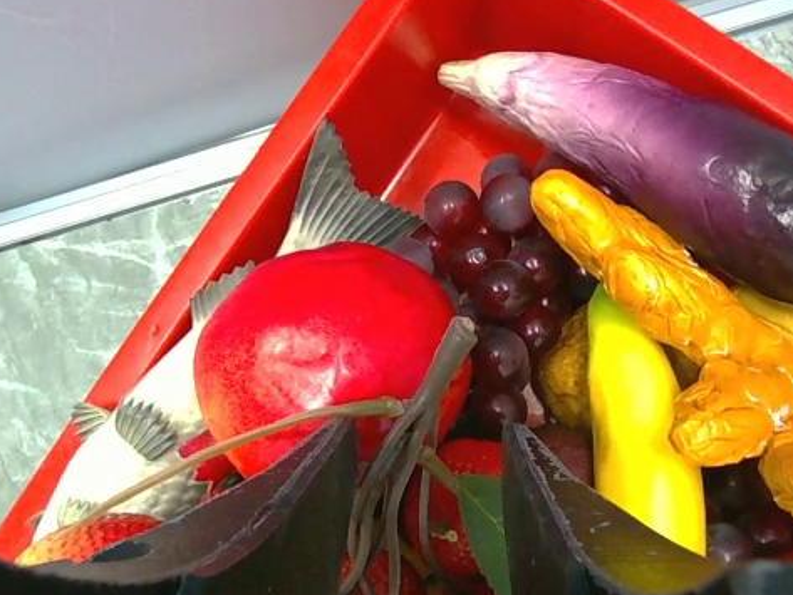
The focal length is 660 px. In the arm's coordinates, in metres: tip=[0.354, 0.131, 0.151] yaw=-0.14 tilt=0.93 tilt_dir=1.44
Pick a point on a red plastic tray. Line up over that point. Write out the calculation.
Red plastic tray: pixel (443, 5)
Spot straight below the gripper: (428, 435)
Error right in the picture ≈ -0.002 m
Error up in the picture ≈ 0.150 m
Picture right, in the arm's axes = (cos(yaw), sin(yaw)) = (cos(-0.14), sin(-0.14)) = (0.990, -0.140)
Picture up, in the arm's axes = (-sin(yaw), cos(yaw)) = (0.140, 0.990)
Move = error right * picture right + error up * picture up = -0.002 * (0.990, -0.140) + 0.150 * (0.140, 0.990) = (0.019, 0.149) m
New position = tip + move = (0.354, 0.131) + (0.019, 0.149) = (0.373, 0.280) m
Distance to move = sqrt(0.019^2 + 0.149^2) = 0.150 m
Already lined up (within 0.02 m)? 0.150 >= 0.02, so no
